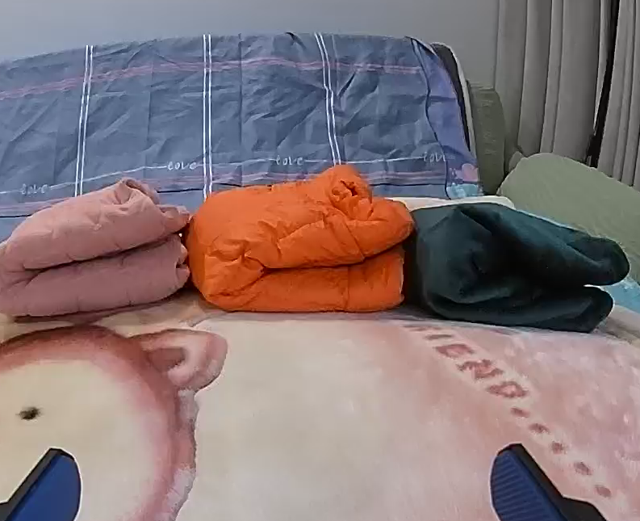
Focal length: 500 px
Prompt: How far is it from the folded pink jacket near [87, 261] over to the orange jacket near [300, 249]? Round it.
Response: Approximately 22 cm.

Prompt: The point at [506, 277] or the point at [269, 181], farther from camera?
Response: Farther: the point at [269, 181]

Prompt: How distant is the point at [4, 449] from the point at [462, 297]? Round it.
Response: 43 cm or so.

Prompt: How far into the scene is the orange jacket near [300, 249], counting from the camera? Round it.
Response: The depth is 49 cm.

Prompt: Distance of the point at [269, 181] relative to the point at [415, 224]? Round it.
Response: Just about 65 cm.

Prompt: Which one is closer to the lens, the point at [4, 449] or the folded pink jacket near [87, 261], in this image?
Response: the point at [4, 449]

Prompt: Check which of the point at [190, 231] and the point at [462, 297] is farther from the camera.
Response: The point at [190, 231], by depth.

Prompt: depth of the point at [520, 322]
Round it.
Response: 49 cm or so.

